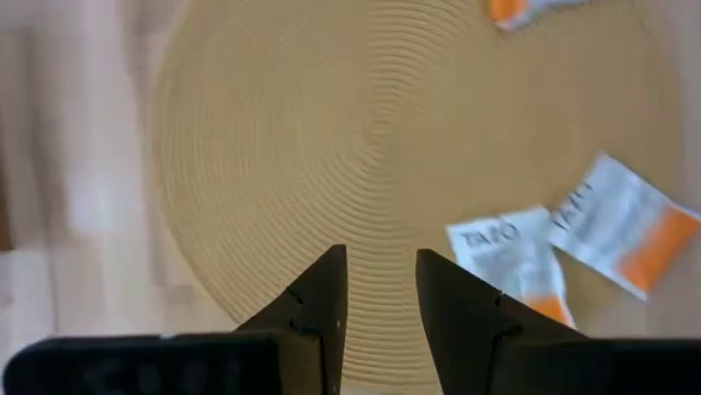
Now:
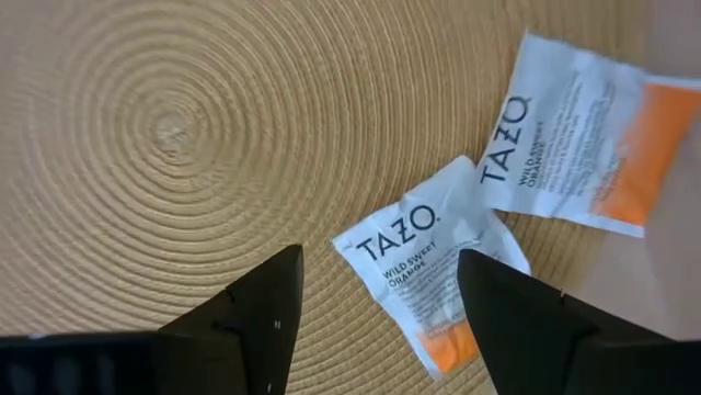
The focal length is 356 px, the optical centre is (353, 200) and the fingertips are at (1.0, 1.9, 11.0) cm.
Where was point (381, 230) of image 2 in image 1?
[481, 230]
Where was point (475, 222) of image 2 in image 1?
[539, 248]
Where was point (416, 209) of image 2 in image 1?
[507, 226]
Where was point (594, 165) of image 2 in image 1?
[623, 240]
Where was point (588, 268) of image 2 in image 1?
[605, 307]
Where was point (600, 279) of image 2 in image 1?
[611, 318]
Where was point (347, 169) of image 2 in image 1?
[471, 189]
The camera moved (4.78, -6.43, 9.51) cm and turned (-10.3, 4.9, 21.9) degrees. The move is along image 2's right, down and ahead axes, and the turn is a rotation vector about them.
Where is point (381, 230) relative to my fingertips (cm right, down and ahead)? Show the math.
Same point in image 1: (481, 230)
Lens distortion: small
Without the rotation = (481, 230) rotated by (10.3, -4.9, -21.9) degrees = (439, 124)
Parallax in y = 124 - 230 = -106 px
Pixels from centre = 124 - 200 = -76 px
Depth = (focal length * move down - pixels from centre * move ahead) / parallax = (356 * (-6.43) - (-76) * 9.51) / (-106) = (-2289.08 - (-722.76)) / (-106) = -1566.32 / (-106) = 14.8 cm
Right of the camera = (x - centre x) * depth / focal length = (381 - 353) * 14.8 / 356 = 1.2 cm
Down from the camera = (y - centre y) * depth / focal length = (230 - 200) * 14.8 / 356 = 1.2 cm
From the fingertips = (right, down, depth) - fingertips = (1.2, 1.2, 14.8) - (1.0, 1.9, 11.0) = (0.2, -0.7, 3.8) cm
Would closing now pinch that exact spot? no
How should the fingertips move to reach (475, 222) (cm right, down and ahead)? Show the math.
Same point in image 1: (539, 248)
Lens distortion: small
Without the rotation = (539, 248) rotated by (10.3, -4.9, -21.9) degrees = (496, 120)
Parallax in y = 120 - 222 = -102 px
Pixels from centre = 120 - 200 = -80 px
Depth = (focal length * move down - pixels from centre * move ahead) / parallax = (356 * (-6.43) - (-80) * 9.51) / (-102) = (-2289.08 - (-760.8)) / (-102) = -1528.28 / (-102) = 15.0 cm
Right of the camera = (x - centre x) * depth / focal length = (475 - 353) * 15.0 / 356 = 5.1 cm
Down from the camera = (y - centre y) * depth / focal length = (222 - 200) * 15.0 / 356 = 0.9 cm
From the fingertips = (right, down, depth) - fingertips = (5.1, 0.9, 15.0) - (1.0, 1.9, 11.0) = (4.1, -1.0, 4.0) cm
Would closing now pinch that exact spot? no
